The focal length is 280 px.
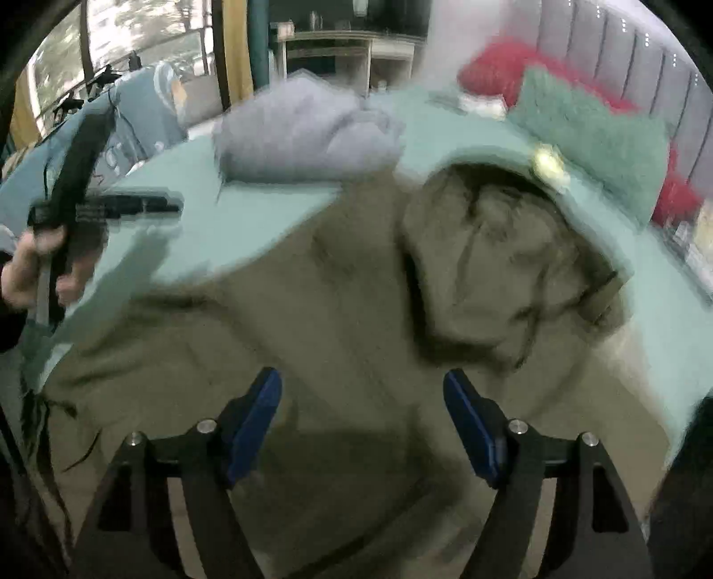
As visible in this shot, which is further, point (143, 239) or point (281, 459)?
point (143, 239)

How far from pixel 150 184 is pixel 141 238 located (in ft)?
0.68

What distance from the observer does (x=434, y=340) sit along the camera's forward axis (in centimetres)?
26.6

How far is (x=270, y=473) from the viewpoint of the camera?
0.598 ft

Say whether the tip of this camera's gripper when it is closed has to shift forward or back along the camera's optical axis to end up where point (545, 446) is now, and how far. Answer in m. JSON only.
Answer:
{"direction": "back", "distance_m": 0.068}

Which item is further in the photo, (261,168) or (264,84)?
(264,84)

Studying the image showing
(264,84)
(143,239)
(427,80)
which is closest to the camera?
(143,239)

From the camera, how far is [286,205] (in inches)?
15.60

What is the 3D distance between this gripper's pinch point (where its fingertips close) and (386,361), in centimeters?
13.1

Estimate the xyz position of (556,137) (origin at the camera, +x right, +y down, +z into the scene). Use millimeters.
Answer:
(698, -566, 646)

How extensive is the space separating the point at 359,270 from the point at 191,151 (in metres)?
0.60

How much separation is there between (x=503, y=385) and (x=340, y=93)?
515mm

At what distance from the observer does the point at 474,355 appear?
0.851ft

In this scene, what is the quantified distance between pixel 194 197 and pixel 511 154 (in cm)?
84.1

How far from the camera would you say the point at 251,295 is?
289 millimetres

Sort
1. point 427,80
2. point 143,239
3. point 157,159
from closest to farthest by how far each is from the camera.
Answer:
point 143,239 → point 157,159 → point 427,80

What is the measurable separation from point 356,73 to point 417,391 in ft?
6.37

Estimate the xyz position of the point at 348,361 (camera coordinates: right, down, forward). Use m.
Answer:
(-0.010, 0.061, 0.253)

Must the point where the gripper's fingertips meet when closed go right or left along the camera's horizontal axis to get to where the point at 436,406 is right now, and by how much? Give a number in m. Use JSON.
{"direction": "right", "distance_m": 0.070}

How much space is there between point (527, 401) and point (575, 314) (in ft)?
0.56

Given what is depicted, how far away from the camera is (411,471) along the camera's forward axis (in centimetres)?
19.2

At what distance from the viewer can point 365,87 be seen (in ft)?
4.58

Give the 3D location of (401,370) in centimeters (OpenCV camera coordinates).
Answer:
(4.0, 7.0, 25.1)

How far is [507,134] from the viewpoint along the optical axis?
0.79 meters

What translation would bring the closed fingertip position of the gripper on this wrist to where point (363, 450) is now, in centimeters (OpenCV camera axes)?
(0.2, 9.2, 7.2)

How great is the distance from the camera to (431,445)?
8.19 inches

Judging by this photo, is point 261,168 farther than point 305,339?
Yes
